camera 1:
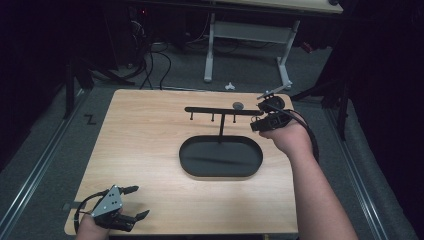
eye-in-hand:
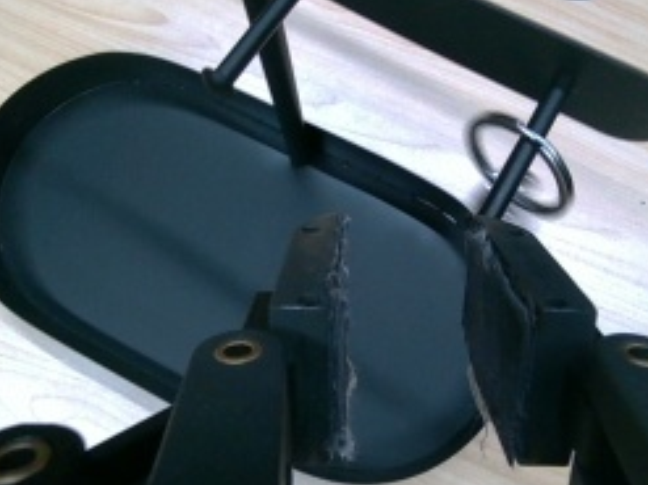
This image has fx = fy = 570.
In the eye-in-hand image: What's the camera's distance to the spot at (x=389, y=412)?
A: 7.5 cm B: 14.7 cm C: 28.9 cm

C

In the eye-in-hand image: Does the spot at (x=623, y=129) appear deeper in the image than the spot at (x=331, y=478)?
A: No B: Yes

A

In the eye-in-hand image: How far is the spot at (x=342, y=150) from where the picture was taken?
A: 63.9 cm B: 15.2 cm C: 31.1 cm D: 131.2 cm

C

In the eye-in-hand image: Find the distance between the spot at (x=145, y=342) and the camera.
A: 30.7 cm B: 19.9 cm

A

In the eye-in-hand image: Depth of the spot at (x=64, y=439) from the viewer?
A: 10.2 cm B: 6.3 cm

B

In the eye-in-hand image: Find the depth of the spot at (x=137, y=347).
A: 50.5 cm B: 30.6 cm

B

